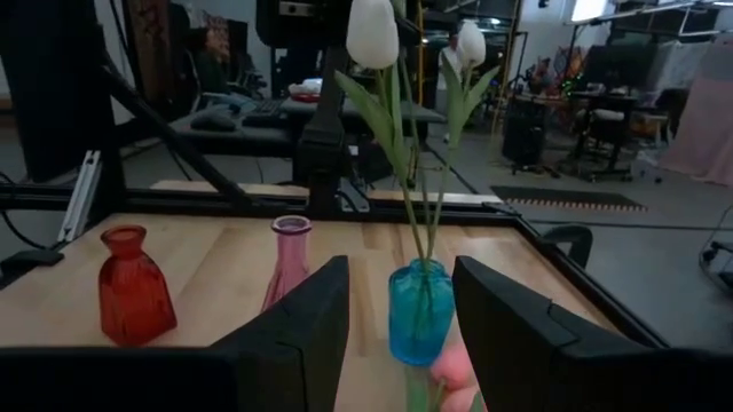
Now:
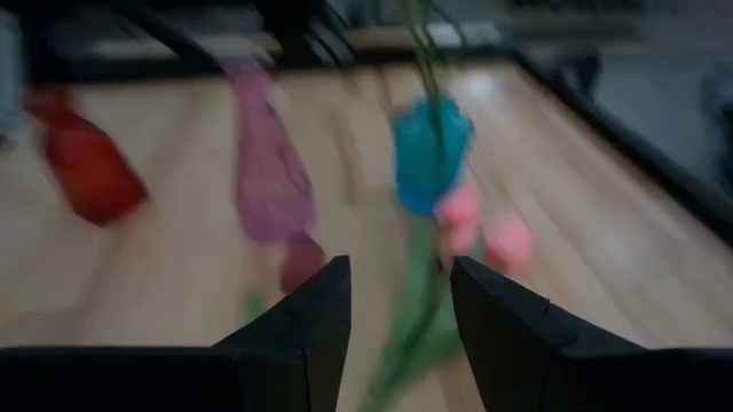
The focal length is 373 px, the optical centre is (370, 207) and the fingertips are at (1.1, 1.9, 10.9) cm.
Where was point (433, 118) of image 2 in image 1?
[424, 279]
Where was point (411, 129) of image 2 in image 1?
[404, 286]
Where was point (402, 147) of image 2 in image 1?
[394, 301]
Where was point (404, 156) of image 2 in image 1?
[396, 310]
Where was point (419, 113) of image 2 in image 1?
[413, 273]
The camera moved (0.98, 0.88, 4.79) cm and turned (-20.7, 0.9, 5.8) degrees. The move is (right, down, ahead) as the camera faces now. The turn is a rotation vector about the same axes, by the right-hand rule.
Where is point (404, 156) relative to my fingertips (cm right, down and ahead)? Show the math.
Same point in image 1: (396, 310)
Lens distortion: too large to triangulate
Depth ≈ 30.4 cm
Right of the camera = (x - centre x) * depth / focal length = (404 - 370) * 30.4 / 373 = 2.8 cm
Down from the camera = (y - centre y) * depth / focal length = (156 - 207) * 30.4 / 373 = -4.2 cm
Offset = (right, down, depth) - fingertips = (2.8, -4.2, 30.4) - (1.1, 1.9, 10.9) = (1.7, -6.1, 19.5) cm
Between the fingers? no
